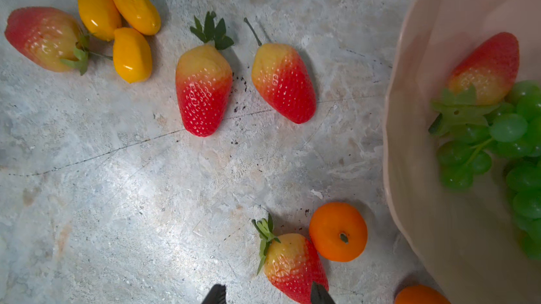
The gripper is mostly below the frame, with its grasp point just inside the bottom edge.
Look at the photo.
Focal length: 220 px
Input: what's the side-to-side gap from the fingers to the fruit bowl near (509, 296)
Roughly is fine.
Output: About 16cm to the right.
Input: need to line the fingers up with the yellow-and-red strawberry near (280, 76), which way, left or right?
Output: From what I can see, right.
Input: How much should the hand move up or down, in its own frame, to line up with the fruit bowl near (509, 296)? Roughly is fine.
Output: The TCP, moving up or down in the tool frame to center on the fruit bowl near (509, 296), needs to go 5cm down.
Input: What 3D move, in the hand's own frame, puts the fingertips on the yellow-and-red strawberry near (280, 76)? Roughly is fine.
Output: The gripper should go 1cm to the right, 7cm up and 10cm forward.
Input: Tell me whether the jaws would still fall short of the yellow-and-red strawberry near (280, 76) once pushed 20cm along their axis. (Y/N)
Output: N
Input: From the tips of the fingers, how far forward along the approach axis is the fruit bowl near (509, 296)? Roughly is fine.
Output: Looks like 3cm.
